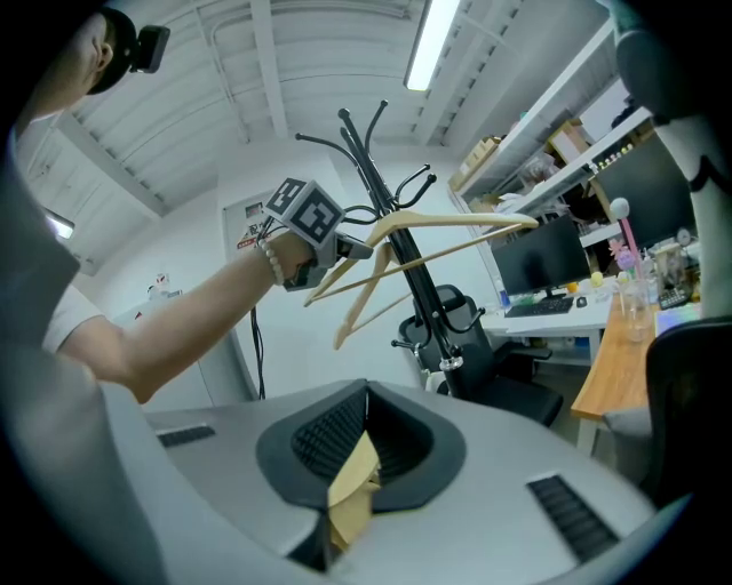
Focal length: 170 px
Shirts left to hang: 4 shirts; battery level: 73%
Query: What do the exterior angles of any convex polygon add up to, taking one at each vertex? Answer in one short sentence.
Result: They add up to 360 degrees.
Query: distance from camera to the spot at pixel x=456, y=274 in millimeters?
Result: ~1341 mm.
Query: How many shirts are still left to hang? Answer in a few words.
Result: 4 shirts
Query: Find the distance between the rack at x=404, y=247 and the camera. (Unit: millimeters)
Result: ~396 mm.
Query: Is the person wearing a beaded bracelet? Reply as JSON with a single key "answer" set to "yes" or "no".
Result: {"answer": "yes"}
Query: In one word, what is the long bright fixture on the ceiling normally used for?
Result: Lighting
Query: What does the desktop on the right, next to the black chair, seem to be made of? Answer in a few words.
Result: Light brown wood
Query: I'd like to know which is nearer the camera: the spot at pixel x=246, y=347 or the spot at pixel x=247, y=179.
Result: The spot at pixel x=246, y=347.
